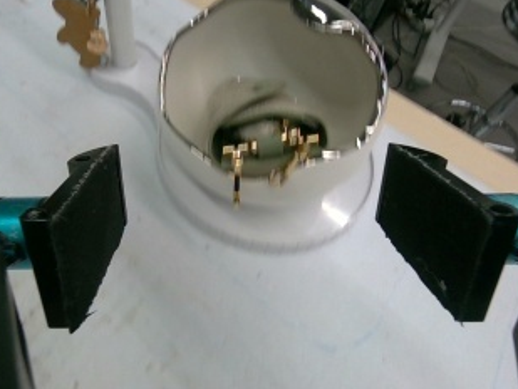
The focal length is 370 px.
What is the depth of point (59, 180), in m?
0.25
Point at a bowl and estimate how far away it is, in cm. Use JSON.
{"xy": [270, 113], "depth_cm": 17.8}
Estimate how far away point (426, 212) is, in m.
0.09
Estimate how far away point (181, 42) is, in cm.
22.1
